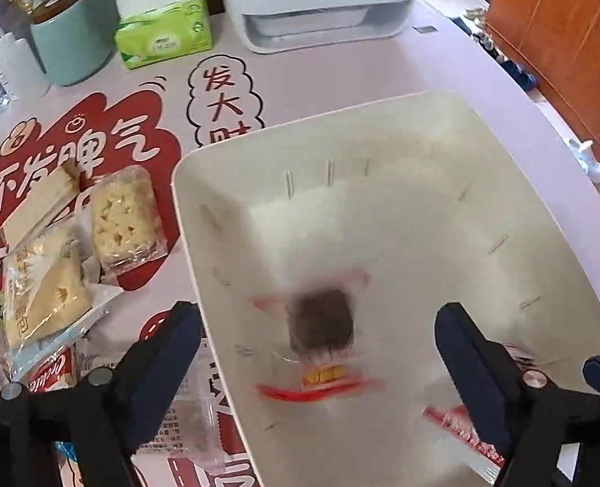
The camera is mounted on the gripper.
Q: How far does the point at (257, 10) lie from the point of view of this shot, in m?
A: 0.331 metres.
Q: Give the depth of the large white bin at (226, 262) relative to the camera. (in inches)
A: 10.8 inches.
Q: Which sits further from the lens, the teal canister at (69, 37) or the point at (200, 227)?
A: The teal canister at (69, 37).
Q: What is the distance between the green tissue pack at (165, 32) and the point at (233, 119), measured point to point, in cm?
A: 18.0 centimetres.
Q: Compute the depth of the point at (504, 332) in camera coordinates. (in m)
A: 0.250 metres.
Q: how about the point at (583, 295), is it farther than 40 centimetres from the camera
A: Nope.
